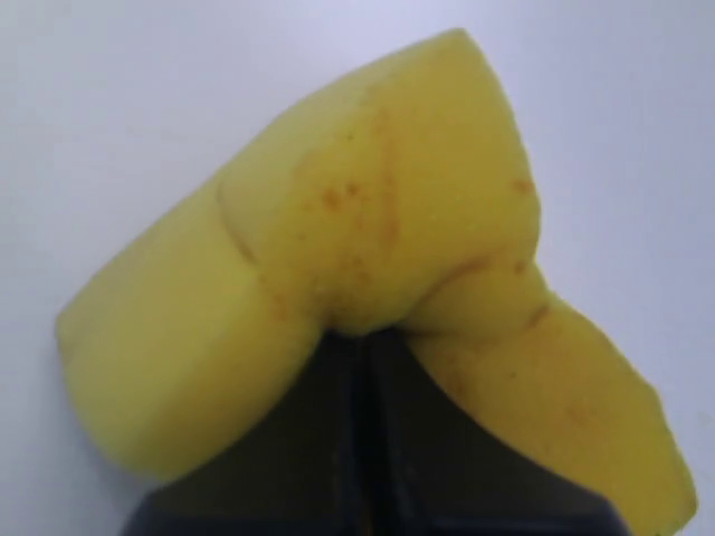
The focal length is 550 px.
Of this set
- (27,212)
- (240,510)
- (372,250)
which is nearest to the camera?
(240,510)

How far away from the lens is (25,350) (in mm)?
136

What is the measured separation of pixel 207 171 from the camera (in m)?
0.141

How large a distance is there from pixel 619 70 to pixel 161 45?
0.128 m

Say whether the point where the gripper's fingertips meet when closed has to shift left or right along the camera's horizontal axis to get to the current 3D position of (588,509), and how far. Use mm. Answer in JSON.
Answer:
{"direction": "right", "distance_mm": 21}

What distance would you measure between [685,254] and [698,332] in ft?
0.084

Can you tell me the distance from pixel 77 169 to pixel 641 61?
0.159 m

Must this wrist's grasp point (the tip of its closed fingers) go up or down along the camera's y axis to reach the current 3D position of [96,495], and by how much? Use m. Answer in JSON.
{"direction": "down", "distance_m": 0.032}

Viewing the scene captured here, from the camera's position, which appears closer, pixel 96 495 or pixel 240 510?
pixel 240 510

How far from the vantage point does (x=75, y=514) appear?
140mm

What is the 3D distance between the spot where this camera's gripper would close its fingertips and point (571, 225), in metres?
0.084

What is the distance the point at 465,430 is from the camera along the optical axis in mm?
75

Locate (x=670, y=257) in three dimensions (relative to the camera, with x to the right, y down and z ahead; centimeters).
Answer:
(9.7, 0.4, 17.1)

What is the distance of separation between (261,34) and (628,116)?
0.356 feet

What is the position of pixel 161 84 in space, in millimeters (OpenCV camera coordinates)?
(-48, -39, 137)

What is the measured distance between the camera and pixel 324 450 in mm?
69

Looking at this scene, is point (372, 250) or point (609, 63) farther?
point (609, 63)

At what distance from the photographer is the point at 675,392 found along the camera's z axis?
17.5 centimetres

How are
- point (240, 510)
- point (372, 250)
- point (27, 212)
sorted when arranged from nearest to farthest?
point (240, 510) < point (372, 250) < point (27, 212)

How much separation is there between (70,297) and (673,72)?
0.180 m

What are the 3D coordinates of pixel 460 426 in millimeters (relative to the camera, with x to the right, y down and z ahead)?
(15, 25, 76)

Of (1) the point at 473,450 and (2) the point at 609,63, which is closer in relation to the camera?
(1) the point at 473,450

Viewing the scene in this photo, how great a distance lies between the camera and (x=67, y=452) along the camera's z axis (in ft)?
0.456

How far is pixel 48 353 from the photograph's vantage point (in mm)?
137

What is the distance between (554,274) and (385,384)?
92 millimetres

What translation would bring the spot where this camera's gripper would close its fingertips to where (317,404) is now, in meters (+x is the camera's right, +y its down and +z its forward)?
(-0.007, -0.008, -0.038)

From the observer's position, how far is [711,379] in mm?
178
